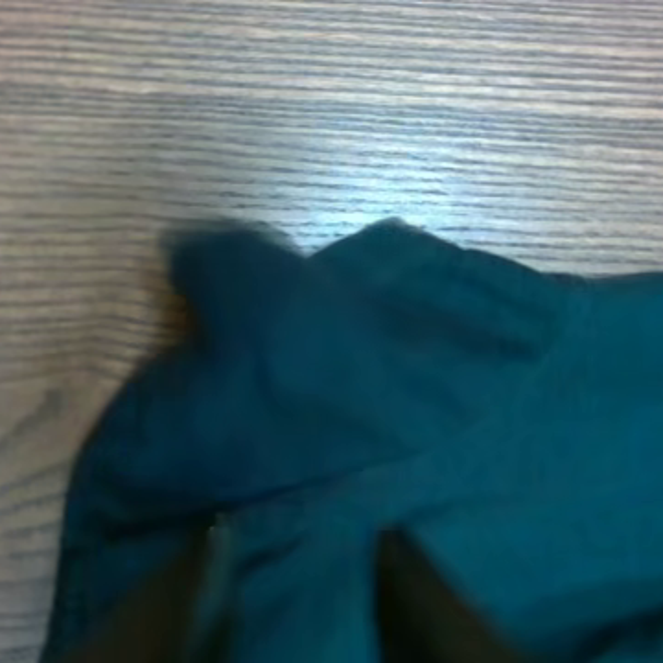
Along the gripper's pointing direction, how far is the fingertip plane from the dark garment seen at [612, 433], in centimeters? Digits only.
8.9

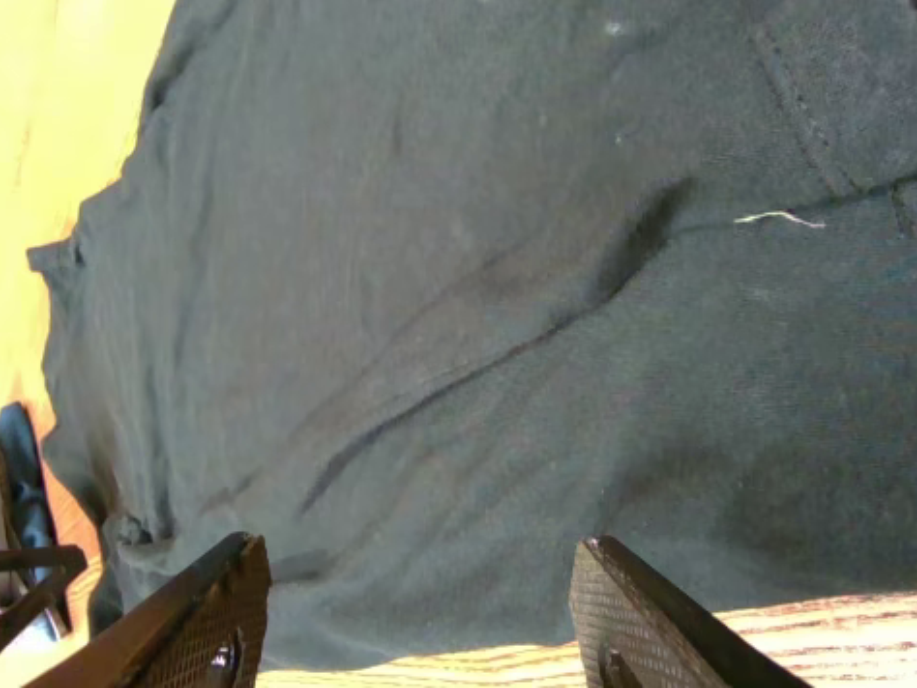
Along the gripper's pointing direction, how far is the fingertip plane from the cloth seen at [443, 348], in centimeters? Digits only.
11.0

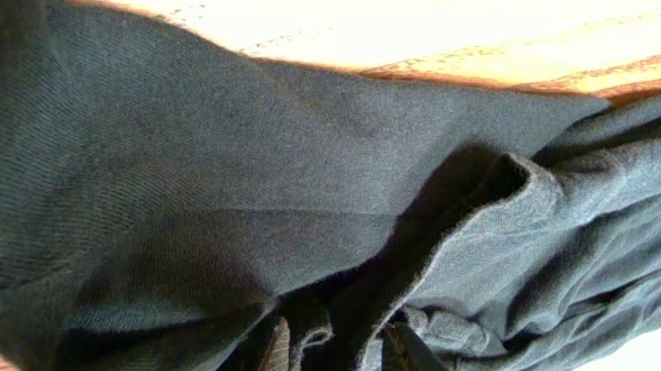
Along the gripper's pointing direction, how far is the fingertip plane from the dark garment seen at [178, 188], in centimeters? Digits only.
2.0

